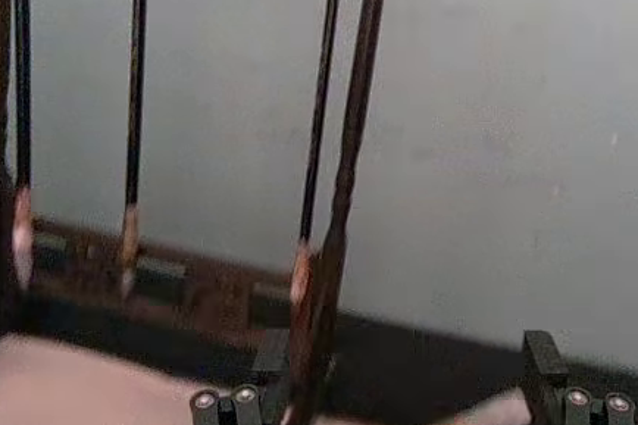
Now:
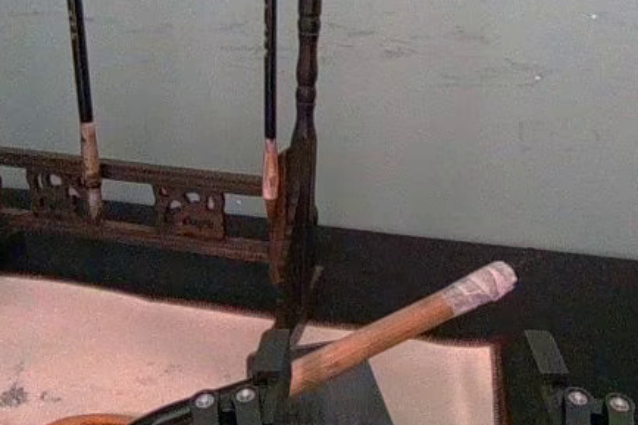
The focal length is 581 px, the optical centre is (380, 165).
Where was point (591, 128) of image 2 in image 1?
[605, 241]
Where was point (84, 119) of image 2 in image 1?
[129, 201]
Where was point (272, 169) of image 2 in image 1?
[303, 270]
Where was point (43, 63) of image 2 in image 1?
[86, 130]
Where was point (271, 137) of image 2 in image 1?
[305, 240]
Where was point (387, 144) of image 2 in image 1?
[407, 238]
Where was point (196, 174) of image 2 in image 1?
[227, 263]
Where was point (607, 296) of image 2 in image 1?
hidden
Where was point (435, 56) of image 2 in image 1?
[461, 160]
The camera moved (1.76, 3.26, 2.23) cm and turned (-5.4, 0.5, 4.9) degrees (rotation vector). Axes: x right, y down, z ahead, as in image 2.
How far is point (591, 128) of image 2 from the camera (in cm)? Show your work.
Same point in image 1: (605, 241)
Lens distortion: small
Corrected for the turn = (605, 241) rotated by (5.4, -0.5, -4.9) degrees = (601, 167)
Parallax in y = 167 - 128 = 39 px
Pixels from centre = 167 - 165 = 2 px
Depth = (focal length * move down - pixels from centre * move ahead) / parallax = (581 * 3.26 - 2 * 2.23) / 39 = (1894.06 - 4.46) / 39 = 1889.6 / 39 = 48.5 cm
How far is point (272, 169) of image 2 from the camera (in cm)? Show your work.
Same point in image 1: (303, 270)
Lens distortion: small
Corrected for the turn = (303, 270) rotated by (5.4, -0.5, -4.9) degrees = (306, 221)
Parallax in y = 221 - 169 = 52 px
Pixels from centre = 221 - 165 = 56 px
Depth = (focal length * move down - pixels from centre * move ahead) / parallax = (581 * 3.26 - 56 * 2.23) / 52 = (1894.06 - 124.88) / 52 = 1769.18 / 52 = 34.0 cm
